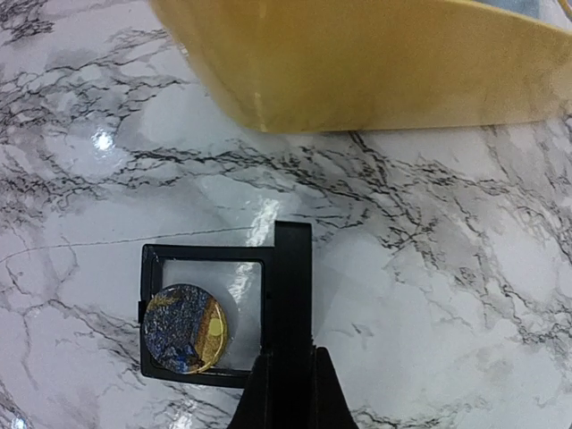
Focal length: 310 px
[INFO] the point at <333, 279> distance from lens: 15.8 centimetres
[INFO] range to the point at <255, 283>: 15.7 centimetres
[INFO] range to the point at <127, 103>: 17.0 centimetres
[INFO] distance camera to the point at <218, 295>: 15.6 centimetres
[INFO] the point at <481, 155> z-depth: 17.0 centimetres
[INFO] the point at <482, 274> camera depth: 15.9 centimetres
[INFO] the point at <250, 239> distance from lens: 16.0 centimetres
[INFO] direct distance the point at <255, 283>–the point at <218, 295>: 2.0 centimetres
